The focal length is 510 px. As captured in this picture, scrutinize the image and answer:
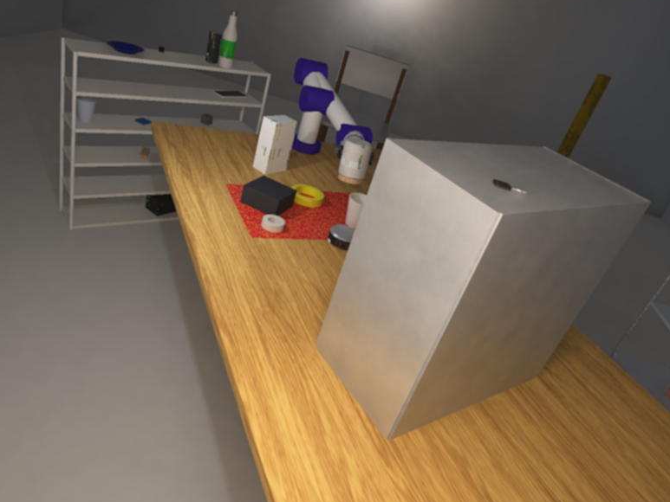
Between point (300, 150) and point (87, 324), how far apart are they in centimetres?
97.0

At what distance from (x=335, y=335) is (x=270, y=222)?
51.0 centimetres

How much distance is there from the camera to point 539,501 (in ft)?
2.69

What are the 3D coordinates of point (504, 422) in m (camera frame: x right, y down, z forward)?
(0.315, 0.320, 0.952)

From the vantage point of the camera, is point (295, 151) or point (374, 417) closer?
point (374, 417)

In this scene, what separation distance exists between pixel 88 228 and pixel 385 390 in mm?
1875

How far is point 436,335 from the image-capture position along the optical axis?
0.73m

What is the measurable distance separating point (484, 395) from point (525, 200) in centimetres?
43.9

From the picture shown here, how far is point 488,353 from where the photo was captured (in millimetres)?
866

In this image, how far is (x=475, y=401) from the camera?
0.97 meters

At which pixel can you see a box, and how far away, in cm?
(268,196), 136.0 cm

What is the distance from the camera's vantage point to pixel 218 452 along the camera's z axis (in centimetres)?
149.4

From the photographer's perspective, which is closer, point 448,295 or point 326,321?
point 448,295

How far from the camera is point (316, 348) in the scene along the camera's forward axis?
97.8 cm

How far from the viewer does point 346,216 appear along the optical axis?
4.830 ft

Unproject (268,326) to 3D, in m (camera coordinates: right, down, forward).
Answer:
(-0.131, 0.148, 0.996)

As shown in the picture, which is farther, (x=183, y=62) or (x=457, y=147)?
(x=183, y=62)

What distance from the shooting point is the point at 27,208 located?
2250mm

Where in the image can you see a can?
[341,236]
